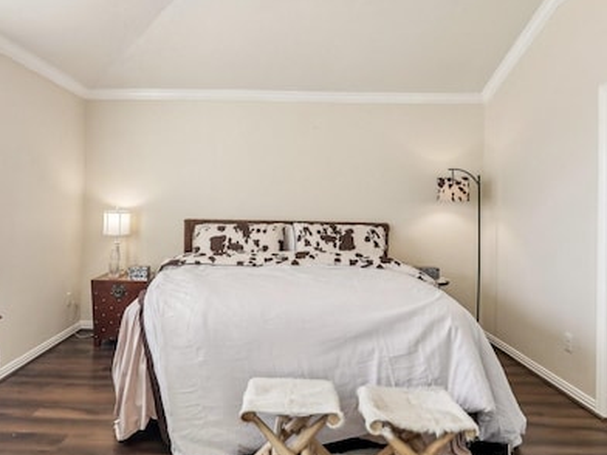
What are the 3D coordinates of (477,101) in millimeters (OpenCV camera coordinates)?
(1782, -1308, 4793)

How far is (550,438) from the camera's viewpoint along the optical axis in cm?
275

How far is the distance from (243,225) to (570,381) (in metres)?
2.93

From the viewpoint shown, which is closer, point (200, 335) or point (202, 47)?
point (200, 335)

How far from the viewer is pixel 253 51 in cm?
416

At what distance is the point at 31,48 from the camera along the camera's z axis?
11.2 feet

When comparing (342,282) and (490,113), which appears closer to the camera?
(342,282)

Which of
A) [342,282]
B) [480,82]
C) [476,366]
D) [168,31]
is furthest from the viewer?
[480,82]

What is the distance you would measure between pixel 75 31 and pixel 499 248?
412 cm

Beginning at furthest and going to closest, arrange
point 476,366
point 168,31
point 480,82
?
point 480,82 > point 168,31 > point 476,366

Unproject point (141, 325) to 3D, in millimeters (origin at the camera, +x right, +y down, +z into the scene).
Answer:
(-911, 545, 2603)

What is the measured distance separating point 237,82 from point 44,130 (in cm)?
183

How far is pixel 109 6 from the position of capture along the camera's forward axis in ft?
10.8

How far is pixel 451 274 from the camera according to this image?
4.85m

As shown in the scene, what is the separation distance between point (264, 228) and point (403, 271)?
1489 millimetres

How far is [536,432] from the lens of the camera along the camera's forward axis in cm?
283

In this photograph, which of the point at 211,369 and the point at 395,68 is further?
the point at 395,68

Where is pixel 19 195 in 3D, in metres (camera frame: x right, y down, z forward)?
(-2.20, -0.25, 3.49)

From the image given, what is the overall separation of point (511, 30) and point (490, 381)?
2.91 m

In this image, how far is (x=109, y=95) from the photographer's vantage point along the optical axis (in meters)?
4.62

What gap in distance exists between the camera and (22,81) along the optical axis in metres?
3.47

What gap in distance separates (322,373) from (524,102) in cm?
295

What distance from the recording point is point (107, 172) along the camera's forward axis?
4.67m
